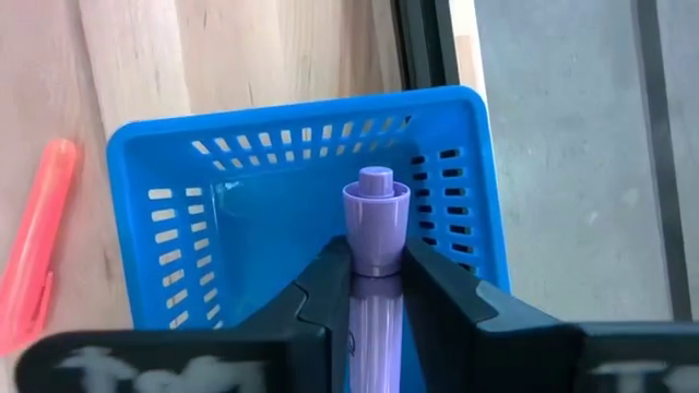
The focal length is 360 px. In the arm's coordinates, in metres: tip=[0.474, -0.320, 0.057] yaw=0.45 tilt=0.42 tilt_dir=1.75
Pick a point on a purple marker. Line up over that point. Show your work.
Purple marker: pixel (377, 197)
Where the gripper would land: (381, 253)
Gap right in the picture: about -0.006 m
Gap up in the picture: about 0.016 m
Picture right, in the arm's axes = (cos(yaw), sin(yaw)) = (cos(0.45), sin(0.45)) = (0.900, 0.435)
Picture up, in the arm's axes = (-sin(yaw), cos(yaw)) = (-0.435, 0.900)
Move = gap right * picture right + gap up * picture up = -0.006 * (0.900, 0.435) + 0.016 * (-0.435, 0.900) = (-0.012, 0.012) m
New position = tip + move = (0.474, -0.320) + (-0.012, 0.012) = (0.462, -0.308) m
Length of the move = sqrt((-0.012)^2 + 0.012^2) = 0.017 m
Already lined up (within 0.02 m)? 0.017 < 0.02, so yes
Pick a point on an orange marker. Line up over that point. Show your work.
Orange marker: pixel (27, 277)
Where the gripper would land: (381, 253)
Gap right in the picture: about -0.136 m
Gap up in the picture: about -0.015 m
Picture right, in the arm's axes = (cos(yaw), sin(yaw)) = (cos(0.45), sin(0.45)) = (0.900, 0.435)
Picture up, in the arm's axes = (-sin(yaw), cos(yaw)) = (-0.435, 0.900)
Move = gap right * picture right + gap up * picture up = -0.136 * (0.900, 0.435) + (-0.015) * (-0.435, 0.900) = (-0.116, -0.073) m
New position = tip + move = (0.474, -0.320) + (-0.116, -0.073) = (0.358, -0.393) m
Length of the move = sqrt((-0.116)^2 + (-0.073)^2) = 0.137 m
Already lined up (within 0.02 m)? 0.137 >= 0.02, so no
